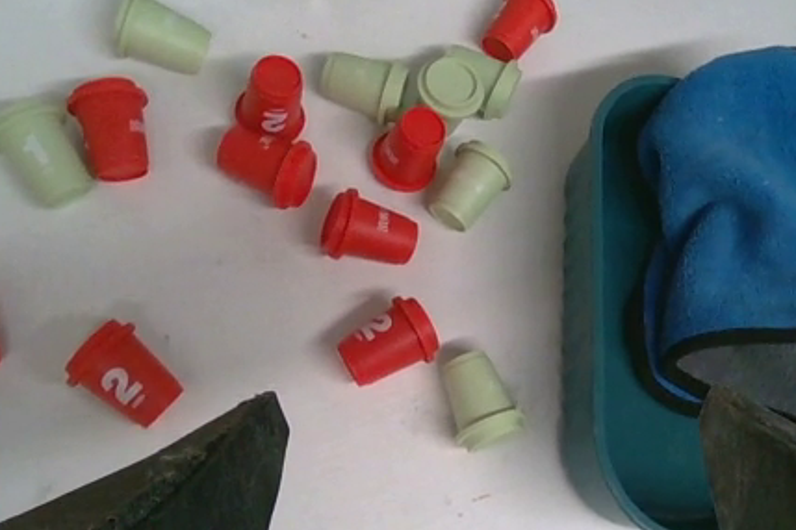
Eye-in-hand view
### If you stood where the camera is, facing the same way, which way, right or left, would you turn your head to look straight at the blue cloth at pixel x=754, y=202?
right

### Does dragging the blue cloth at pixel x=754, y=202 leftward take it away from the middle of the image?
no

